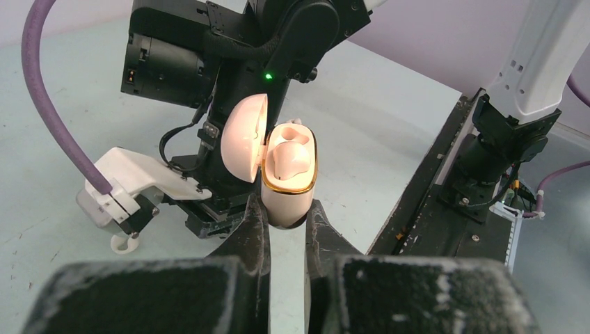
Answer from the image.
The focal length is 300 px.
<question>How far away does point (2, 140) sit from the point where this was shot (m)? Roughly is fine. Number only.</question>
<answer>0.39</answer>
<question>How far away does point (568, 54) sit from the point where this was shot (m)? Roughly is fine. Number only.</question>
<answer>0.29</answer>
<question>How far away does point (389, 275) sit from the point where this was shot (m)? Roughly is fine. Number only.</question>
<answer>0.03</answer>
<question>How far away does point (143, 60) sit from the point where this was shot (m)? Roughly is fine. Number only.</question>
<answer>0.18</answer>
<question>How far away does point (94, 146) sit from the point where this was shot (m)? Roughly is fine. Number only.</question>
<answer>0.41</answer>
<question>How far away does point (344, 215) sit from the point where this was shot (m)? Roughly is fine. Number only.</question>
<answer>0.40</answer>
